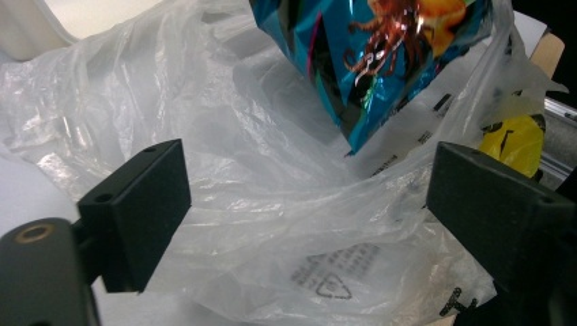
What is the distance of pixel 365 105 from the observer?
0.473ft

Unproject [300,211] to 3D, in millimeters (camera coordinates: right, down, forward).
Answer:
(6, 27, 165)

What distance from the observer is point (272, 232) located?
16.1 centimetres

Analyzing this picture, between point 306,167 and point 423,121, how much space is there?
114mm

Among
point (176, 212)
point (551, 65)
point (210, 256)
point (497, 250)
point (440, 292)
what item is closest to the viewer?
point (497, 250)

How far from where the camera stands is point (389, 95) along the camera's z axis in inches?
5.66

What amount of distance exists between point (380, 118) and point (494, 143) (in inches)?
2.66

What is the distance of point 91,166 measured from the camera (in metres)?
0.173

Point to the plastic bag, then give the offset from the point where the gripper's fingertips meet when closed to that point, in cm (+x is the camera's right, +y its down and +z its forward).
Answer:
(272, 204), offset (-1.4, 2.8, 6.1)

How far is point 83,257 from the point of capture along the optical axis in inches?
2.44

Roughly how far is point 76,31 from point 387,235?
292mm

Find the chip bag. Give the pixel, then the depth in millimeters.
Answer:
[354, 128], 149 millimeters

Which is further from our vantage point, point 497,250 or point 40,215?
point 40,215

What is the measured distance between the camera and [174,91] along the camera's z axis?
193 millimetres

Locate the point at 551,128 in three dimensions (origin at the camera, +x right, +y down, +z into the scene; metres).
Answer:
(1.171, -0.156, 1.304)

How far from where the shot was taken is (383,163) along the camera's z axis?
0.667 feet

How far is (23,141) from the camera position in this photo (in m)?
0.180

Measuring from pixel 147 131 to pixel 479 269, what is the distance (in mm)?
193

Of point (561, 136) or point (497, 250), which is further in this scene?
point (561, 136)
